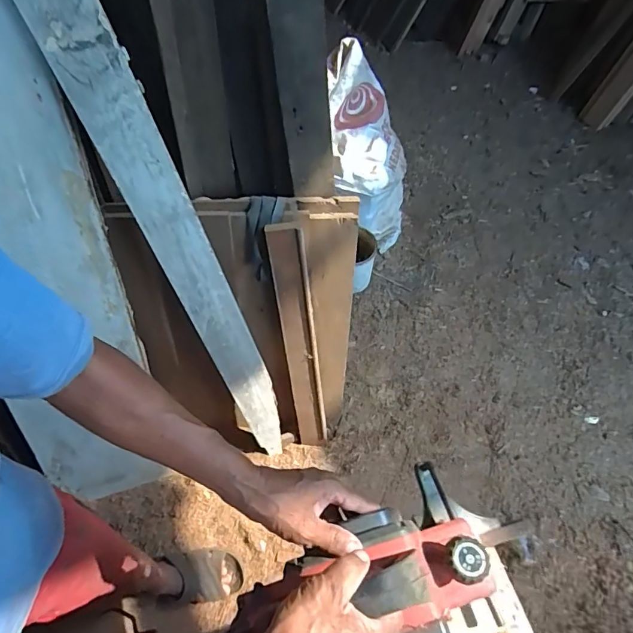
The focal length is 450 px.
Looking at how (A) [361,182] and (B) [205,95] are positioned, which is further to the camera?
(A) [361,182]

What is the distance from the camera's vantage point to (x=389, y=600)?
0.358 m

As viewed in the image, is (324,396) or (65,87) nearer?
(65,87)

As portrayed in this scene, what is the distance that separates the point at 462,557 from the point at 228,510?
0.898 m

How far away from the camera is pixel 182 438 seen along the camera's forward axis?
17.04 inches

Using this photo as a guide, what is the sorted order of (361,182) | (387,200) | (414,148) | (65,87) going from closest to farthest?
(65,87) → (361,182) → (387,200) → (414,148)

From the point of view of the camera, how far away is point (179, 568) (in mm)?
1102

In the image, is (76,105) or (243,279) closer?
(76,105)

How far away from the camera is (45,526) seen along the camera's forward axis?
53.9cm

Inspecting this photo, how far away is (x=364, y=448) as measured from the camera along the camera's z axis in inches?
52.18

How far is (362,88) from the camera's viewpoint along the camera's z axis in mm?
1505

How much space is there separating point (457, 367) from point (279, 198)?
35.00 inches

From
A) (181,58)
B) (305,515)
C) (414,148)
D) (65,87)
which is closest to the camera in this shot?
(305,515)

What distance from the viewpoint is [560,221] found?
1.950 metres

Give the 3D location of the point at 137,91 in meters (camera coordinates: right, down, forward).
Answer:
(-0.269, -0.336, 0.676)

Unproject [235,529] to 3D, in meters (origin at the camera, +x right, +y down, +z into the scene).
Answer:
(-0.216, 0.568, 1.170)

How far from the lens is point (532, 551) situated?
1190 mm

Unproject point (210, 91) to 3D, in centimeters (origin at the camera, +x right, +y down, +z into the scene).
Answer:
(-19.4, -41.0, 83.1)

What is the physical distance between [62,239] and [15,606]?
56.5 cm

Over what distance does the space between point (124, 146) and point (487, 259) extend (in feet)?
4.819

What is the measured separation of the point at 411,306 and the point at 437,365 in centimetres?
24.9

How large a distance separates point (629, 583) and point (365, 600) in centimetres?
115.8

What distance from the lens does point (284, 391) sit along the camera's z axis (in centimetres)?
119.5
